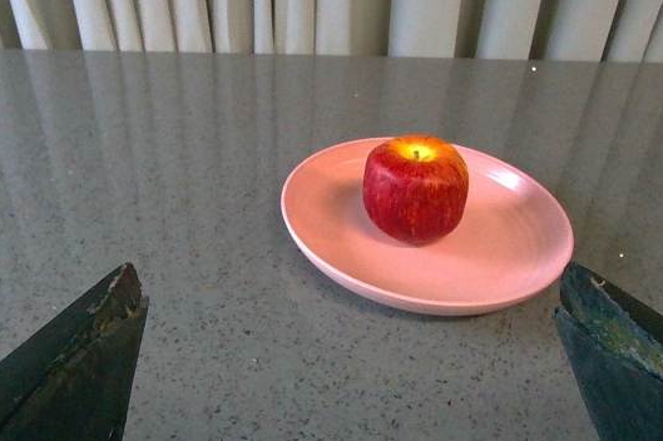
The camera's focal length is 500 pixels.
I'm wondering whether the apple is less wide than 20 cm.

yes

The apple at pixel (x=415, y=189) is how far from the plate at pixel (x=486, y=277)? I need it in cm. A rough figure will do.

7 cm

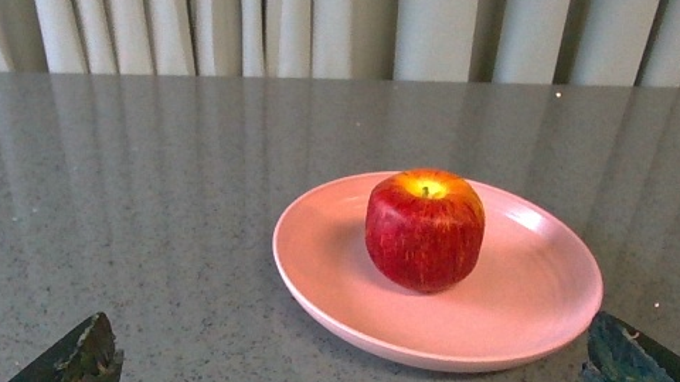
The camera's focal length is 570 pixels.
The plate at pixel (x=503, y=307) is how far from the apple at pixel (x=425, y=228)? I need it in cm. A rough figure will do.

7 cm

